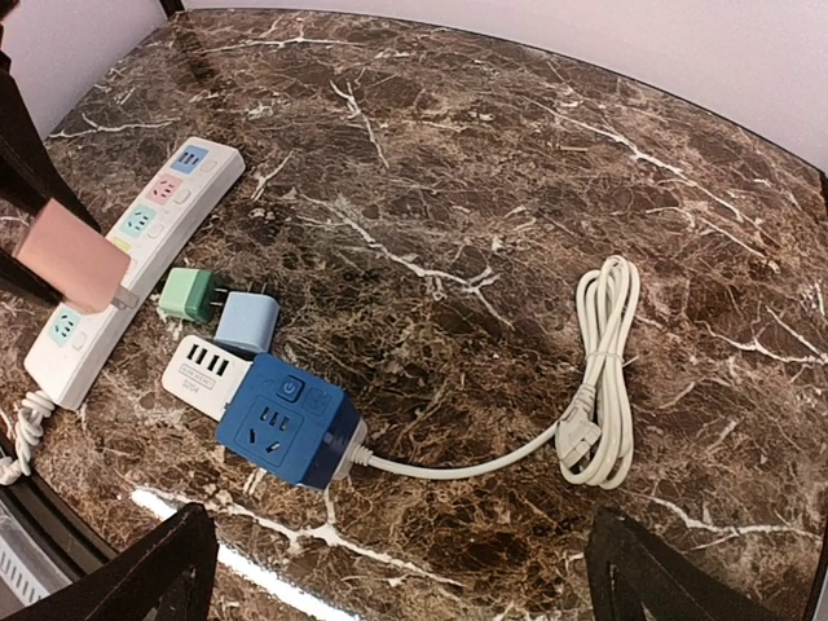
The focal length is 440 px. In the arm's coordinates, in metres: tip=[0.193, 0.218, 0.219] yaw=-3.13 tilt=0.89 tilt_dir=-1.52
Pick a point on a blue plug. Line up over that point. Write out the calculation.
Blue plug: at (294, 423)
Going straight down, the gripper lands at: (419, 518)
Gap right in the picture ≈ -0.064 m
Gap up in the picture ≈ 0.052 m
Picture right, in the arm's axes = (cos(yaw), sin(yaw)) = (cos(-3.13), sin(-3.13)) = (-1.000, -0.012)
Picture up, in the arm's axes = (-sin(yaw), cos(yaw)) = (0.012, -1.000)
Move = gap right × picture right + gap up × picture up = -0.064 × (-1.000, -0.012) + 0.052 × (0.012, -1.000) = (0.065, -0.051) m
Target = tip + move = (0.193, 0.218) + (0.065, -0.051) = (0.258, 0.167) m
Length of the move = √(0.065² + (-0.051)²) = 0.083 m
Lined up to begin with (within 0.02 m)? 0.083 ≥ 0.02, so no
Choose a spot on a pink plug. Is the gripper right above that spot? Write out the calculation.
Pink plug: at (67, 252)
Going straight down, the gripper lands at: (419, 518)
Gap right in the picture ≈ -0.121 m
Gap up in the picture ≈ 0.082 m
Picture right, in the arm's axes = (cos(yaw), sin(yaw)) = (cos(-3.13), sin(-3.13)) = (-1.000, -0.012)
Picture up, in the arm's axes = (-sin(yaw), cos(yaw)) = (0.012, -1.000)
Move = gap right × picture right + gap up × picture up = -0.121 × (-1.000, -0.012) + 0.082 × (0.012, -1.000) = (0.122, -0.081) m
Target = tip + move = (0.193, 0.218) + (0.122, -0.081) = (0.315, 0.137) m
Length of the move = √(0.122² + (-0.081)²) = 0.146 m
Lined up (within 0.02 m)? 0.146 ≥ 0.02, so no
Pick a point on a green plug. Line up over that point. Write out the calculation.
Green plug: at (188, 291)
Going straight down, the gripper lands at: (419, 518)
Gap right in the picture ≈ -0.188 m
Gap up in the picture ≈ 0.170 m
Picture right, in the arm's axes = (cos(yaw), sin(yaw)) = (cos(-3.13), sin(-3.13)) = (-1.000, -0.012)
Picture up, in the arm's axes = (-sin(yaw), cos(yaw)) = (0.012, -1.000)
Move = gap right × picture right + gap up × picture up = -0.188 × (-1.000, -0.012) + 0.170 × (0.012, -1.000) = (0.190, -0.168) m
Target = tip + move = (0.193, 0.218) + (0.190, -0.168) = (0.383, 0.050) m
Length of the move = √(0.190² + (-0.168)²) = 0.254 m
Lined up to begin with (within 0.02 m)? 0.254 ≥ 0.02, so no
